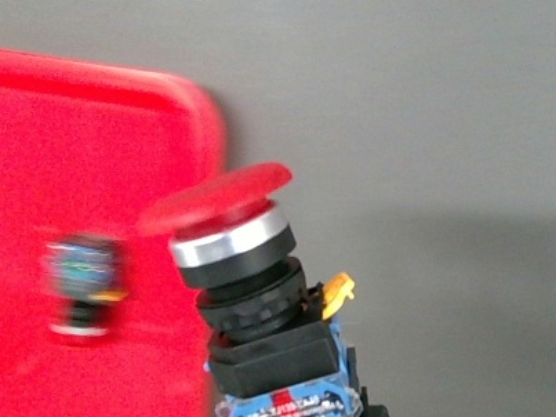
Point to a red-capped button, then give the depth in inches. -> <253, 321>, 5 inches
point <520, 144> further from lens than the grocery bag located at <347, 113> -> I can't find the grocery bag in this picture.
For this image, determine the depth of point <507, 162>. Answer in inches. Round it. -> 13 inches
